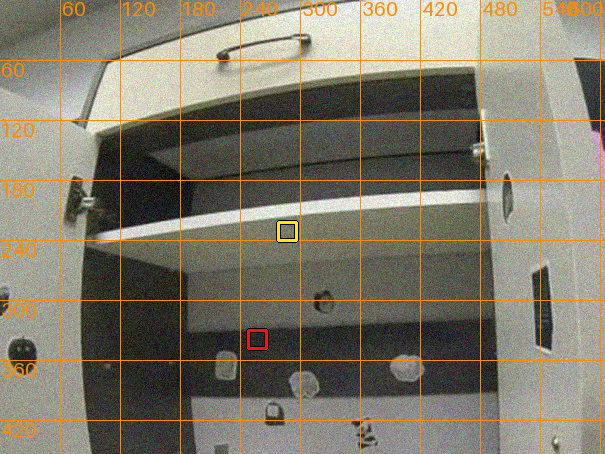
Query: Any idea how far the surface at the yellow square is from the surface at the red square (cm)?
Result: 26.5
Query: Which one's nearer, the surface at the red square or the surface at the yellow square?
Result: surface at the yellow square
